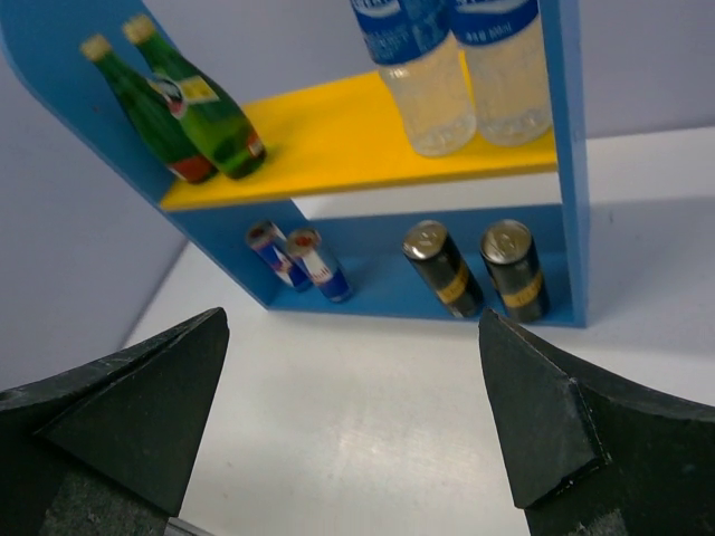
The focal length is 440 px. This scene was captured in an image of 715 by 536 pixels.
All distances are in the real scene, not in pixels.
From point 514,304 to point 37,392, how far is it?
0.49 m

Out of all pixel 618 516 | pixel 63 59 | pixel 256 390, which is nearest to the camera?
pixel 618 516

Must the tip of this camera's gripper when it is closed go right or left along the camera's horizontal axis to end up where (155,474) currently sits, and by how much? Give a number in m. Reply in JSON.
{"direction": "left", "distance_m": 0.044}

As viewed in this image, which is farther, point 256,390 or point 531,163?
point 256,390

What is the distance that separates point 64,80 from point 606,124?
2.407ft

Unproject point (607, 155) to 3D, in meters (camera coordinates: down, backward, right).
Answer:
(-0.169, -0.670, 0.370)

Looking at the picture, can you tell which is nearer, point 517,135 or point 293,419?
point 517,135

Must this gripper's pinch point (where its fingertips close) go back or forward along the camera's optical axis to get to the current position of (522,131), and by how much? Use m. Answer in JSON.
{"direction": "forward", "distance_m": 0.209}

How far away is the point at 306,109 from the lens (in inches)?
22.07

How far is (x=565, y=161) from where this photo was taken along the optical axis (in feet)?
1.10

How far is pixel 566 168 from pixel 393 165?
0.15 m

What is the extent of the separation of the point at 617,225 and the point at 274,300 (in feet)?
1.78

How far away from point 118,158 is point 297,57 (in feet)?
1.24

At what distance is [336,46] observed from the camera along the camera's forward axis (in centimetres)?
72.2

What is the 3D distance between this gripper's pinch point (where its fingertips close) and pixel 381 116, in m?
0.38

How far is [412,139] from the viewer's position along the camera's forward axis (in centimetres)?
40.6

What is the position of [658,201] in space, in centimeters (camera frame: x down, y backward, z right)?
(-8.7, -59.0, 39.7)

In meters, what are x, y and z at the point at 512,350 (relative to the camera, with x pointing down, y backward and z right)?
(0.022, -0.113, 0.037)

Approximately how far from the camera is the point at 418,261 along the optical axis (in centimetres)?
50.4

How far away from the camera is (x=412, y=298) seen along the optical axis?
650mm

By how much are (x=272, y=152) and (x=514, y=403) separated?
480 mm

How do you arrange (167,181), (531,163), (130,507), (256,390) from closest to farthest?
(130,507) < (531,163) < (167,181) < (256,390)

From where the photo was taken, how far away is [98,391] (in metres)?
0.08

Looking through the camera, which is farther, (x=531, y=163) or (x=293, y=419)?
(x=293, y=419)

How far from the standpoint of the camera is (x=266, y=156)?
0.53 meters

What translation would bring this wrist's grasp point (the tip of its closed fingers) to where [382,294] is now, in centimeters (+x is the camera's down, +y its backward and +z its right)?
(2.5, -52.8, 3.0)

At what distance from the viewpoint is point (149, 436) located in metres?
0.10
